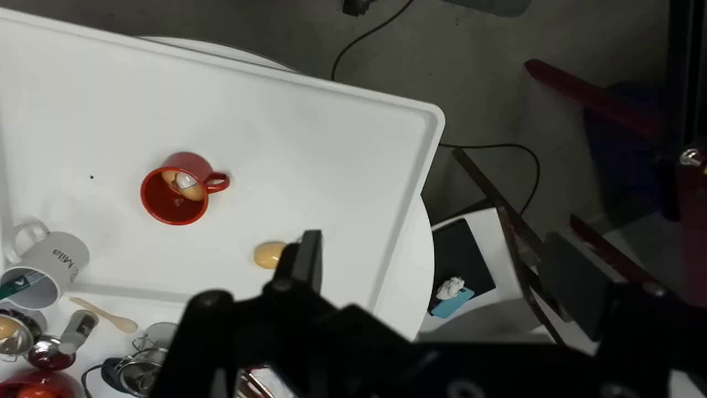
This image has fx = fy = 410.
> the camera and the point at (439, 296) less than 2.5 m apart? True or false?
true
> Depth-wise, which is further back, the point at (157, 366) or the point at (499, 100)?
point at (499, 100)
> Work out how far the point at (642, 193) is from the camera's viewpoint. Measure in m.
1.46
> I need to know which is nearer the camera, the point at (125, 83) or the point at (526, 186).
point at (125, 83)
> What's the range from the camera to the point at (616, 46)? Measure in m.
1.39
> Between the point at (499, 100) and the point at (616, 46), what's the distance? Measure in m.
0.42
